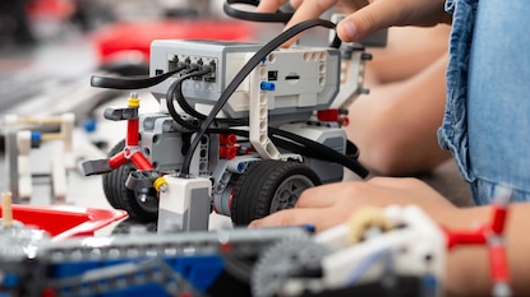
What's the camera depth reading for the robot chassis @ (x=233, y=128)? 1038 mm
The black cable @ (x=247, y=73) is how far from the camera? 1007 mm
Can you tell me which is farther away, the surface at (x=494, y=130) or the surface at (x=41, y=286)? the surface at (x=494, y=130)
Give an estimate of the distance between the robot chassis @ (x=233, y=128) and the black cable @ (x=247, y=73). 54 mm
Can you tell how far the surface at (x=70, y=272) is from the camera? 849 mm
